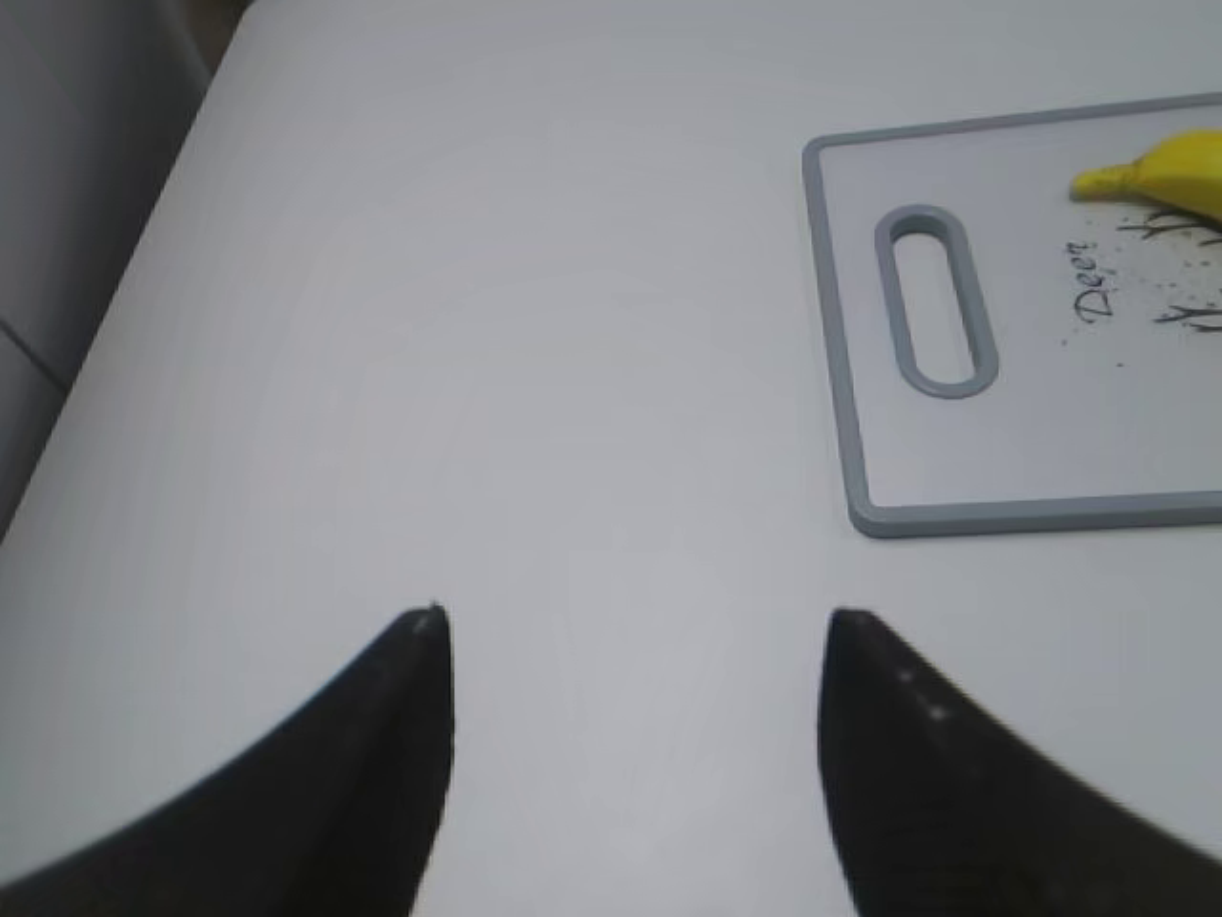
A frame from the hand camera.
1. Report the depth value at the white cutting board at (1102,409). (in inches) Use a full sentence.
The depth of the white cutting board at (1102,409) is 15 in.
